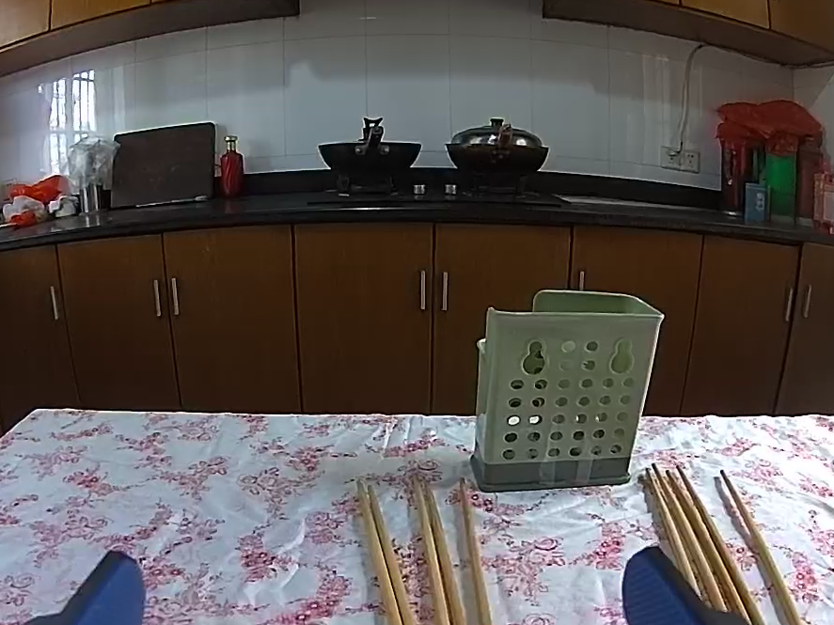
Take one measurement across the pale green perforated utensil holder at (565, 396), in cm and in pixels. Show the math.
True size ≈ 15.4 cm
Edges: (561, 487), (574, 290)
Size in pixels = √((574 − 561)² + (487 − 290)²) = 197 px
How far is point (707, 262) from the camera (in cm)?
145.0
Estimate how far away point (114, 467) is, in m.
0.454
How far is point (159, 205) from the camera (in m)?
1.855
